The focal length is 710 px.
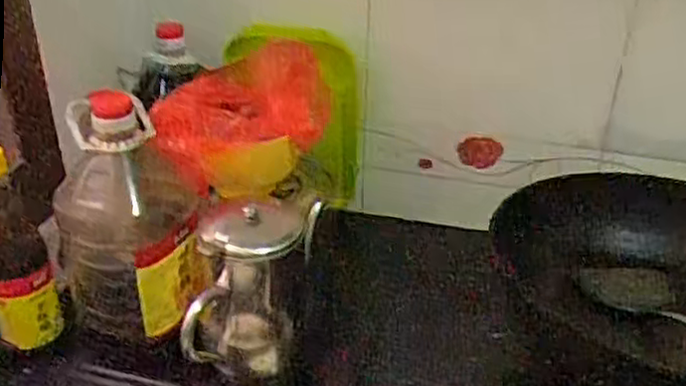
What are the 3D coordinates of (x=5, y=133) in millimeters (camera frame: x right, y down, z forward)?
(-341, -60, 723)

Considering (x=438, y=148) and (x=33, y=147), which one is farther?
(x=438, y=148)

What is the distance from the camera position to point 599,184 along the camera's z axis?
80.0 centimetres

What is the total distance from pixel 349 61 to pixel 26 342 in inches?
19.26

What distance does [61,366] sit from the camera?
29.33 inches

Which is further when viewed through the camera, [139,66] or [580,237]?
[139,66]

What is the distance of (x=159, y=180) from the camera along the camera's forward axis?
0.71 metres

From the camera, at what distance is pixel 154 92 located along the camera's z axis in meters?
0.93

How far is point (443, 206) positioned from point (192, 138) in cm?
38.9

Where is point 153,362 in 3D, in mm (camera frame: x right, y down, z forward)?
(-196, 176, 740)

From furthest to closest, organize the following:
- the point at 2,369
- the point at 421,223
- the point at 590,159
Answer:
the point at 421,223 > the point at 590,159 > the point at 2,369

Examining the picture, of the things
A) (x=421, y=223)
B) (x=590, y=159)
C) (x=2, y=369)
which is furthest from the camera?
(x=421, y=223)

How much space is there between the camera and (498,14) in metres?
0.83

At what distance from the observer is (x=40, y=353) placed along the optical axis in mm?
748

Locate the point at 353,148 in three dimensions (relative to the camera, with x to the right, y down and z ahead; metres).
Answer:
(0.014, -0.058, 0.943)

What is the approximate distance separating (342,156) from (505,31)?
10.11 inches

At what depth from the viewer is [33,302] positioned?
0.71 meters

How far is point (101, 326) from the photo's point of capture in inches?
28.50

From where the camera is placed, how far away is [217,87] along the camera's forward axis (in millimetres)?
815

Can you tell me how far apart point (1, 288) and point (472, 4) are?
0.59 meters

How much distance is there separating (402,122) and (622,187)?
29.6cm

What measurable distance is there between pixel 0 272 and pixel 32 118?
0.17 meters

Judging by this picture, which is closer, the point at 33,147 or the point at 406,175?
the point at 33,147
